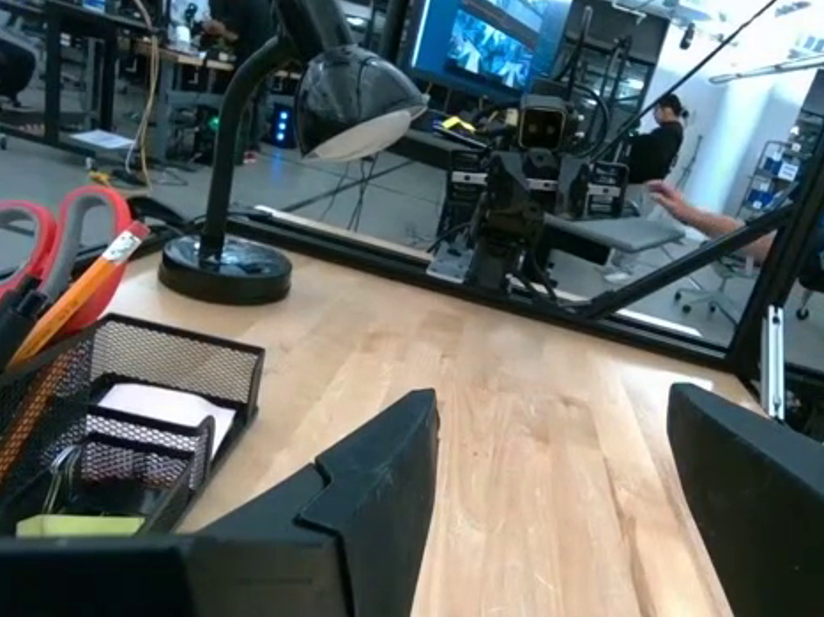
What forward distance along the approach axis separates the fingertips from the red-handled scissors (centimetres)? That'd be 15.9cm.
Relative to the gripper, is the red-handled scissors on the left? Yes.
